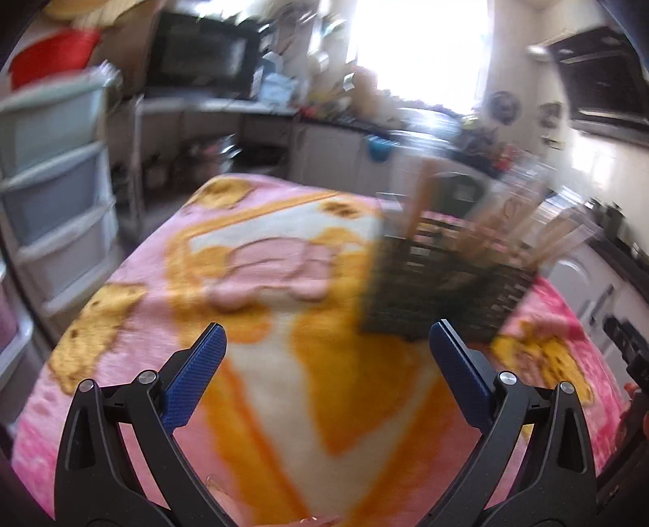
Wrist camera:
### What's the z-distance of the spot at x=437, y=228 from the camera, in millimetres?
174 mm.

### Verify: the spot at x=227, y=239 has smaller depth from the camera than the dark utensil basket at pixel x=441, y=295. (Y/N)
N.

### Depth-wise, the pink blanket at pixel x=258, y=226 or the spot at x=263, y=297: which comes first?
The spot at x=263, y=297.

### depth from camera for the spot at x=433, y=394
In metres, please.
0.182 m.

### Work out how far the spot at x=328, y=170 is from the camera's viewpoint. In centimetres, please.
152.6 cm.

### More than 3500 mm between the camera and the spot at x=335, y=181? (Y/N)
N.

